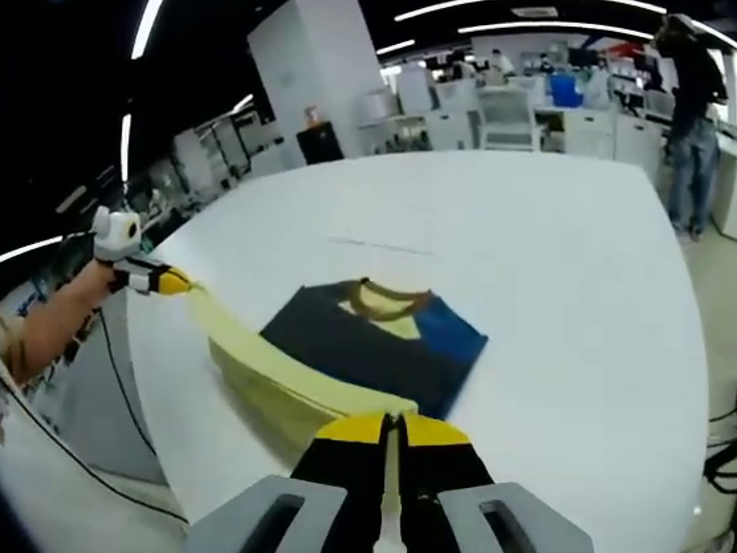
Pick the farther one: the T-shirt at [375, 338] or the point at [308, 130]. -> the point at [308, 130]
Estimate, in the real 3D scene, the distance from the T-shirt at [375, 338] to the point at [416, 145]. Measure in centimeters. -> 254.6cm
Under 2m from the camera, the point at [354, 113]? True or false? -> false
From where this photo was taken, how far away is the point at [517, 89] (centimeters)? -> 146.2cm
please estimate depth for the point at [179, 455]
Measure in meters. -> 0.282m
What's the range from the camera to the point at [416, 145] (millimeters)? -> 2470mm
